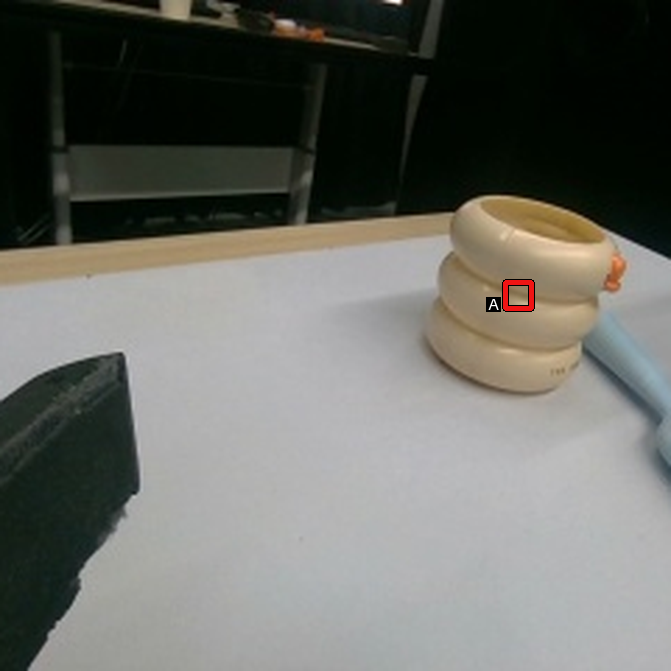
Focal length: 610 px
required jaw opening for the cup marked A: 97 mm
